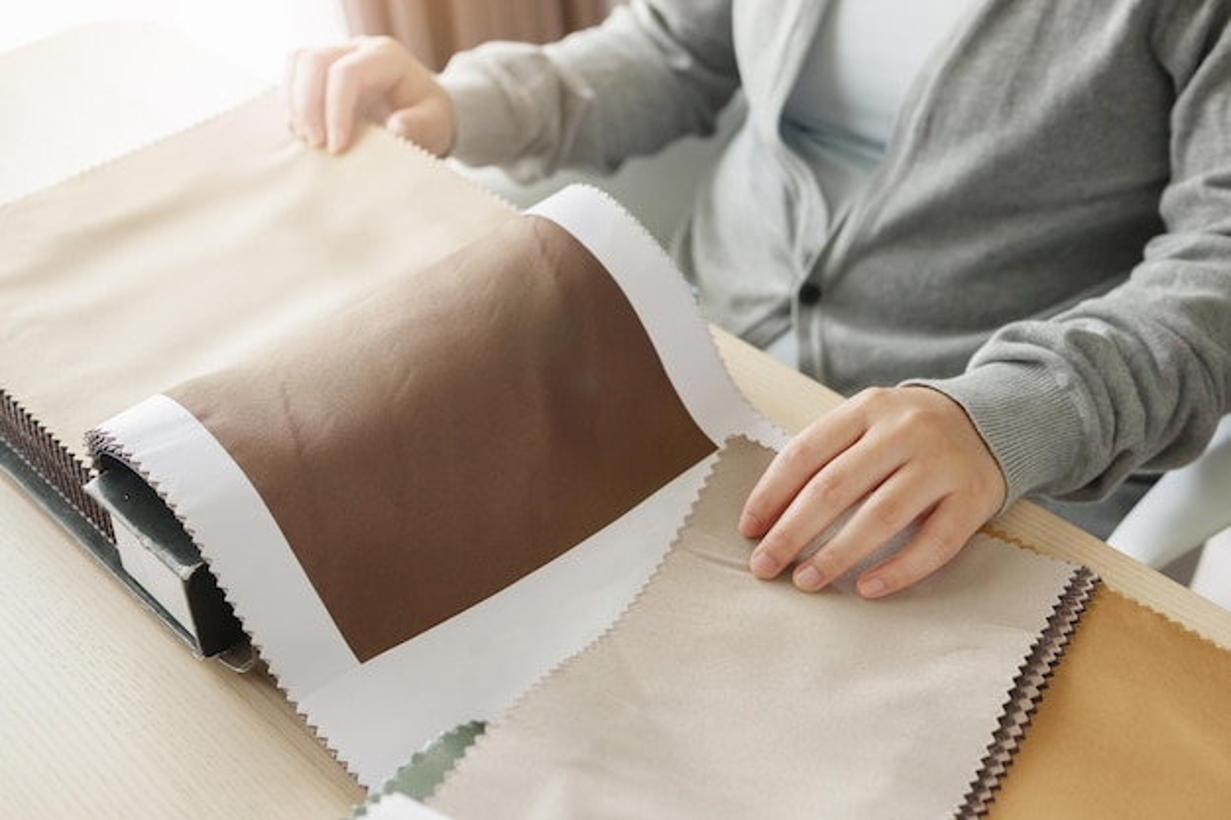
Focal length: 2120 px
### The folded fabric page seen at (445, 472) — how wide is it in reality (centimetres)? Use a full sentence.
The real-world width of the folded fabric page seen at (445, 472) is close to 29 cm.

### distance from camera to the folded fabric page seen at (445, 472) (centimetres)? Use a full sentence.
Seen from the camera, the folded fabric page seen at (445, 472) lies at a depth of 113 cm.

